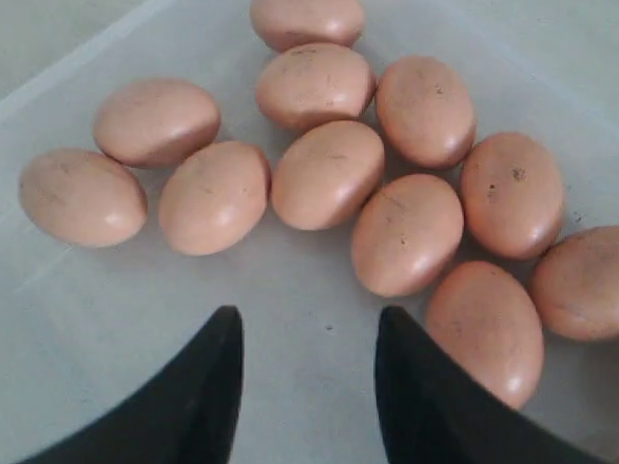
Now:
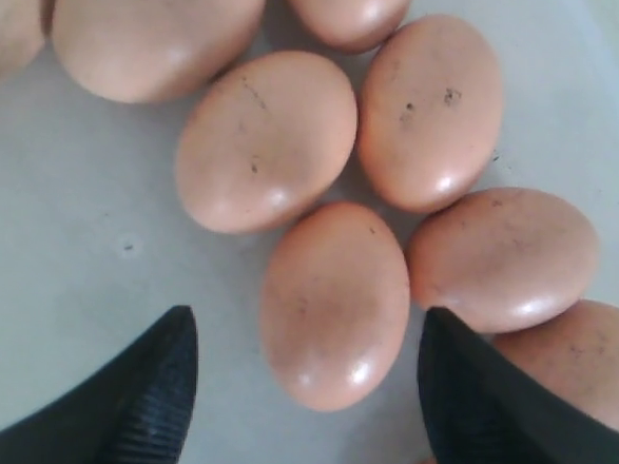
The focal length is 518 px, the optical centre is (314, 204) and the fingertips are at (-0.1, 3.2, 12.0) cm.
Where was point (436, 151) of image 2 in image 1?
[519, 210]
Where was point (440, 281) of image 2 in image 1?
[557, 299]
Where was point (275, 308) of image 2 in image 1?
[439, 335]
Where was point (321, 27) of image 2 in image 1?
[421, 158]
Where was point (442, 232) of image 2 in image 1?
[547, 266]
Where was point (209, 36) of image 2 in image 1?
[359, 178]
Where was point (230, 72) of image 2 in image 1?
[373, 195]
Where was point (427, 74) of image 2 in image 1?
[497, 165]
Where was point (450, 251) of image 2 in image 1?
[557, 276]
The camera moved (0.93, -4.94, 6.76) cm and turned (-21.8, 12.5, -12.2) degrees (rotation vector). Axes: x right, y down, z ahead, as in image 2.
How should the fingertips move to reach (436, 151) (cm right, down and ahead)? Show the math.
In image 1: (519, 210)
Lens distortion: small
Without the rotation = (519, 210) rotated by (21.8, -12.5, 12.2) degrees = (419, 43)
Disparity in y = 43 − 151 = -108 px
Pixels from centre = 43 − 204 = -161 px
Depth = (focal length × move down − pixels from centre × move ahead) ÷ disparity = (518 × (-4.94) − (-161) × 6.76) ÷ (-108) = (-2558.92 − (-1088.36)) ÷ (-108) = -1470.56 ÷ (-108) = 13.6 cm
Right of the camera = (x − centre x) × depth ÷ focal length = (436 − 314) × 13.6 ÷ 518 = 3.2 cm
Down from the camera = (y − centre y) × depth ÷ focal length = (151 − 204) × 13.6 ÷ 518 = -1.4 cm
From the fingertips = (right, down, depth) − fingertips = (3.2, -1.4, 13.6) − (-0.1, 3.2, 12.0) = (3.3, -4.6, 1.6) cm
Would the fingertips close on that exact spot? no
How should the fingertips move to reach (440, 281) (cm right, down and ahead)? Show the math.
In image 1: (557, 299)
Lens distortion: small
Without the rotation = (557, 299) rotated by (21.8, -12.5, 12.2) degrees = (425, 135)
Disparity in y = 135 − 281 = -146 px
Pixels from centre = 135 − 204 = -69 px
Depth = (focal length × move down − pixels from centre × move ahead) ÷ disparity = (518 × (-4.94) − (-69) × 6.76) ÷ (-146) = (-2558.92 − (-466.44)) ÷ (-146) = -2092.48 ÷ (-146) = 14.3 cm
Right of the camera = (x − centre x) × depth ÷ focal length = (440 − 314) × 14.3 ÷ 518 = 3.5 cm
Down from the camera = (y − centre y) × depth ÷ focal length = (281 − 204) × 14.3 ÷ 518 = 2.1 cm
From the fingertips = (right, down, depth) − fingertips = (3.5, 2.1, 14.3) − (-0.1, 3.2, 12.0) = (3.6, -1.1, 2.3) cm
Would the fingertips close on that exact spot? no
